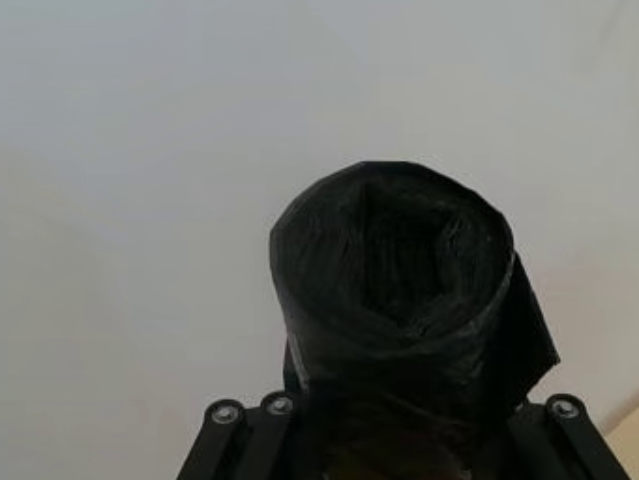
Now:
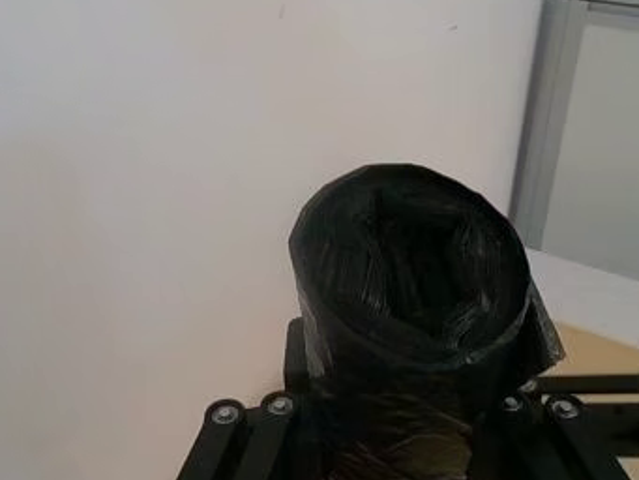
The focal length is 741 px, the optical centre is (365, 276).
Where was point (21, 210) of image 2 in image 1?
hidden
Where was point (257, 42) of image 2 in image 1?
[623, 187]
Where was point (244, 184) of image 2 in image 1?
[609, 279]
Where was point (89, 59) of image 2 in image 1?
[535, 209]
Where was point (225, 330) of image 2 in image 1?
[590, 381]
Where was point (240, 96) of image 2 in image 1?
[611, 222]
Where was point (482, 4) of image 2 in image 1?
out of view
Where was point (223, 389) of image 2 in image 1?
hidden
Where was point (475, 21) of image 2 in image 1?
out of view
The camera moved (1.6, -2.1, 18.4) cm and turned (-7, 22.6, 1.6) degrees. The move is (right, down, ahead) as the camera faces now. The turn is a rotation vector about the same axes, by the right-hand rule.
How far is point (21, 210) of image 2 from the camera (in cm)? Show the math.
Match in image 1: hidden, so can't triangulate
Estimated depth ≈ 23.2 cm
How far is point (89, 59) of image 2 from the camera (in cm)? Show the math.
Match in image 1: (535, 209)
Lens distortion: small
Without the rotation = (535, 209) rotated by (7, -22.6, -1.6) degrees = (235, 116)
Shift in x = 235 − 89 = 146 px
Pixels from centre = 235 − 365 = -130 px
Depth = (focal length × move right − pixels from centre × move ahead) ÷ shift = (741 × 1.6 − (-130) × 18.4) ÷ 146 = (1185.6 − (-2392)) ÷ 146 = 3577.6 ÷ 146 = 24.5 cm
